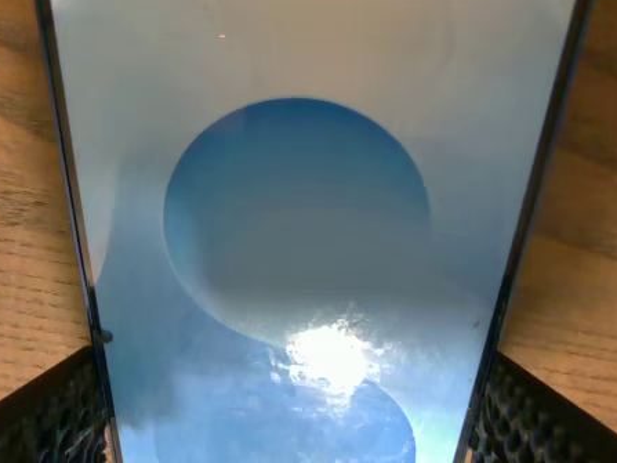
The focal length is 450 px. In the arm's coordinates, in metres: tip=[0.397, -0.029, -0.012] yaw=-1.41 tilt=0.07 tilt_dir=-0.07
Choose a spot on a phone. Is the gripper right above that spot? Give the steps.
Phone: pixel (308, 108)
Where the gripper would land: (290, 373)
Offset right in the image: about 0.003 m
Offset up in the image: about 0.055 m
Image right, in the arm's axes = (cos(yaw), sin(yaw)) = (cos(-1.41), sin(-1.41)) = (0.160, -0.987)
Image up, in the arm's axes = (-sin(yaw), cos(yaw)) = (0.987, 0.160)
Move = offset right * image right + offset up * image up = 0.003 * (0.160, -0.987) + 0.055 * (0.987, 0.160) = (0.055, 0.006) m
Goal = tip + move = (0.397, -0.029) + (0.055, 0.006) = (0.452, -0.023) m
Length of the move = sqrt(0.055^2 + 0.006^2) = 0.055 m
Lined up (within 0.02 m)? 0.055 >= 0.02, so no
